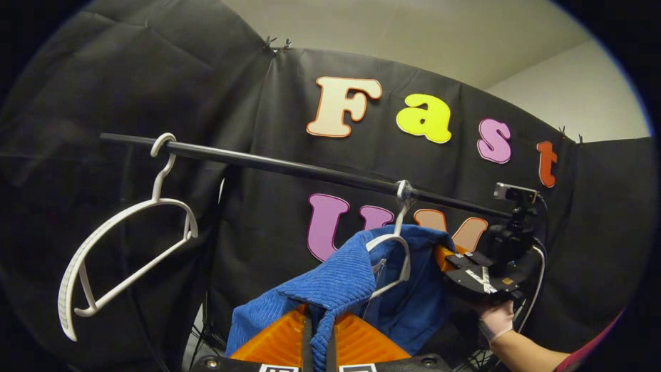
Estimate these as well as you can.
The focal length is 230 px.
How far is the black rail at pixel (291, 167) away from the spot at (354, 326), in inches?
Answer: 8.6 inches.
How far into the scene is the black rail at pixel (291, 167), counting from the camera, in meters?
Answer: 0.280 meters.
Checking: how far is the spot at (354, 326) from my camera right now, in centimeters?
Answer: 10.5 centimeters.
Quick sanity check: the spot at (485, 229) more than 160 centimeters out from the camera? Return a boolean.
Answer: False
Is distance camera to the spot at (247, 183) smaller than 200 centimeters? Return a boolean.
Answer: True
